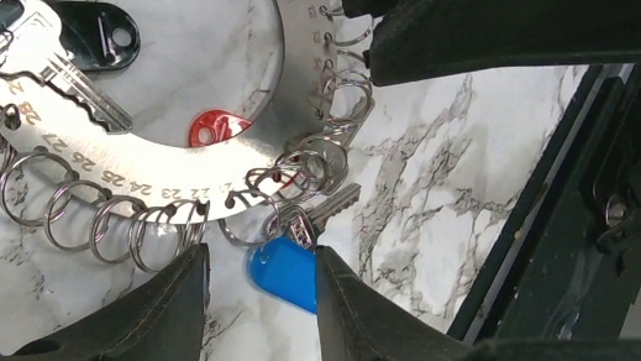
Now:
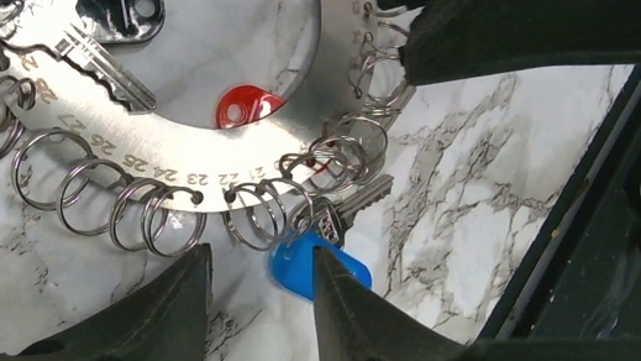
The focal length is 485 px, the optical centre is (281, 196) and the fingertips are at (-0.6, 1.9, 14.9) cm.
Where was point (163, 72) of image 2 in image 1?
[145, 95]
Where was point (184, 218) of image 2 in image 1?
[168, 227]
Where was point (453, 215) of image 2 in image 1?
[419, 219]
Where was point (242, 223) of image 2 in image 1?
[217, 233]
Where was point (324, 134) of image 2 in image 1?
[286, 152]
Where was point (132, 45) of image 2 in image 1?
[110, 71]
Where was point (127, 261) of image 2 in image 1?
[115, 270]
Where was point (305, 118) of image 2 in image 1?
[270, 137]
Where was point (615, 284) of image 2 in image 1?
[575, 281]
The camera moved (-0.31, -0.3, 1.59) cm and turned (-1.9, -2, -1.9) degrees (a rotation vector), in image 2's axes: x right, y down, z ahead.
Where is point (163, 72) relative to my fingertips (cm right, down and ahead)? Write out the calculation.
Match in image 1: (145, 95)
Lens distortion: small
Without the rotation = (145, 95) rotated by (1.9, 2, 1.9) degrees = (166, 75)
Parallax in x = 166 - 163 = 3 px, too small to triangulate
Depth ≈ 15.3 cm
Right of the camera = (x - centre x) * depth / focal length = (163 - 281) * 15.3 / 485 = -3.7 cm
Down from the camera = (y - centre y) * depth / focal length = (72 - 196) * 15.3 / 485 = -3.9 cm
From the fingertips = (right, down, depth) - fingertips = (-3.7, -3.9, 15.3) - (-0.6, 1.9, 14.9) = (-3.1, -5.8, 0.4) cm
Would the fingertips close on that exact spot? no
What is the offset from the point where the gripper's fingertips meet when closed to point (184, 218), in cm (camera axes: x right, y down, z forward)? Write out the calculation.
Match in image 1: (168, 227)
Lens distortion: small
Without the rotation = (168, 227) rotated by (1.9, 2, 1.9) degrees = (185, 207)
Parallax in y = 207 - 218 = -11 px
Pixels from centre = 207 - 196 = 11 px
Depth = (focal length * move down - pixels from centre * move ahead) / parallax = (485 * (-0.3) - 11 * 1.59) / (-11) = (-145.5 - 17.49) / (-11) = -162.99 / (-11) = 14.8 cm
Right of the camera = (x - centre x) * depth / focal length = (184 - 281) * 14.8 / 485 = -3.0 cm
Down from the camera = (y - centre y) * depth / focal length = (218 - 196) * 14.8 / 485 = 0.7 cm
From the fingertips = (right, down, depth) - fingertips = (-3.0, 0.7, 14.8) - (-0.6, 1.9, 14.9) = (-2.4, -1.2, -0.1) cm
Would the fingertips close on that exact spot? maybe
